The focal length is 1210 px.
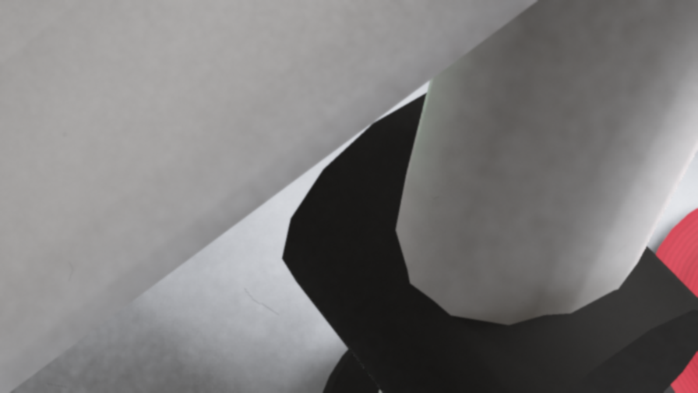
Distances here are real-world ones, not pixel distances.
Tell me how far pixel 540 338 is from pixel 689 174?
29.4 centimetres

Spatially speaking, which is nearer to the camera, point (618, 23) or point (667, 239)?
point (618, 23)

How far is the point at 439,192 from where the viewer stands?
328 mm

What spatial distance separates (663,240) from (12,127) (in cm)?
42.4

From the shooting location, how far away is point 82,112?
0.715 feet

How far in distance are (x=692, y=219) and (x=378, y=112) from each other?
371 millimetres

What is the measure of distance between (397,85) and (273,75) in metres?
0.028

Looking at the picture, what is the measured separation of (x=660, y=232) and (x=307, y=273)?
0.828 feet

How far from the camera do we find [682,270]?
0.563 metres

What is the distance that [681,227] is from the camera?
1.878 feet

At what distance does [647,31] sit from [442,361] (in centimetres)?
13.4

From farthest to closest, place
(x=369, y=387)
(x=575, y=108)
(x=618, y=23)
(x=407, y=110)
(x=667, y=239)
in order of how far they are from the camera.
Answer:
(x=667, y=239) → (x=369, y=387) → (x=407, y=110) → (x=575, y=108) → (x=618, y=23)

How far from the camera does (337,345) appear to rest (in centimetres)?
55.8

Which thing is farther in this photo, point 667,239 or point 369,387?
point 667,239

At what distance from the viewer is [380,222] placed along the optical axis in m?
0.371

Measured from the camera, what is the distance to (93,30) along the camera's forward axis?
21.6 cm

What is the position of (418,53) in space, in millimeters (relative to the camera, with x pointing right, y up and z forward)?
(13, 27, 225)

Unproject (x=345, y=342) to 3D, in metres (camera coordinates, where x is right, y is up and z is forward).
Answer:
(-0.001, -0.049, 0.402)

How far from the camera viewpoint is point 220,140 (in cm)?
22.4

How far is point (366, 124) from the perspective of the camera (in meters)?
0.242

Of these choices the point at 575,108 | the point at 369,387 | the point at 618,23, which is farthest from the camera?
the point at 369,387

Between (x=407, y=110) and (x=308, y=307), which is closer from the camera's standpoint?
(x=407, y=110)

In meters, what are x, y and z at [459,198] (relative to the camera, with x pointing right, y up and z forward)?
(0.029, -0.001, 0.322)
